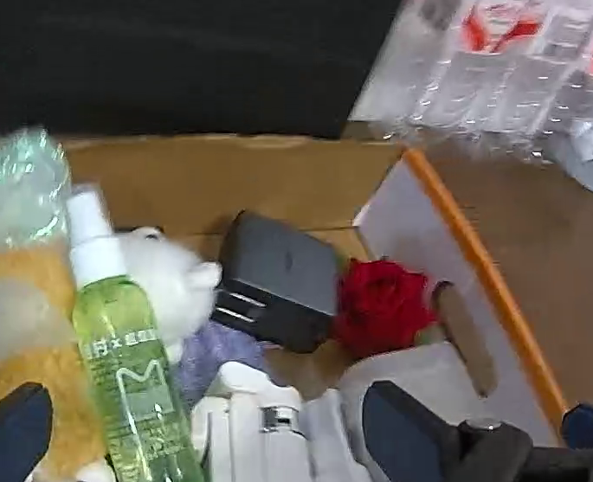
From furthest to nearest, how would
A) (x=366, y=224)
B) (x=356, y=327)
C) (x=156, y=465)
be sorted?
1. (x=366, y=224)
2. (x=356, y=327)
3. (x=156, y=465)

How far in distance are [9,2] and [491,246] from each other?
1.140ft

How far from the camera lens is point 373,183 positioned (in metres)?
0.38

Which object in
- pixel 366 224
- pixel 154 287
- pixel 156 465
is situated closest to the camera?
pixel 156 465

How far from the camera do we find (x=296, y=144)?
13.15 inches

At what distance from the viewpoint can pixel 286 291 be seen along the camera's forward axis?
0.31m

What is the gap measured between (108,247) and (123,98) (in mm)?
86

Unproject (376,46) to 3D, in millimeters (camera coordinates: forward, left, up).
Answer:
(306, -40, 94)

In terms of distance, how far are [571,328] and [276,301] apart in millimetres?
235

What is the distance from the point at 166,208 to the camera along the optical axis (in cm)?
32.9

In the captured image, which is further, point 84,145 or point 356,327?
point 356,327

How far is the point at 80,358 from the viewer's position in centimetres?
23.3

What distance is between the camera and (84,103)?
287 mm

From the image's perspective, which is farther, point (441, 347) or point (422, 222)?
point (422, 222)

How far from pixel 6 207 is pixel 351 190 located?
0.21 meters

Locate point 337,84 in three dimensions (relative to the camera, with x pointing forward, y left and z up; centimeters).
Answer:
(31.8, -2.1, 7.8)

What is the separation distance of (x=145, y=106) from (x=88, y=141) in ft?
0.11

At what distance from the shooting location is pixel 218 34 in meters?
0.28

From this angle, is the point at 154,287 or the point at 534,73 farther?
the point at 534,73

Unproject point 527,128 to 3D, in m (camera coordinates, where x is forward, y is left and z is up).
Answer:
(0.537, -0.204, 0.096)

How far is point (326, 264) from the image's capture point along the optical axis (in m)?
0.33

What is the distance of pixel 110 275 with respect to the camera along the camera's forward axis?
0.786 feet

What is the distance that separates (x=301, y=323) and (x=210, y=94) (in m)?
0.12
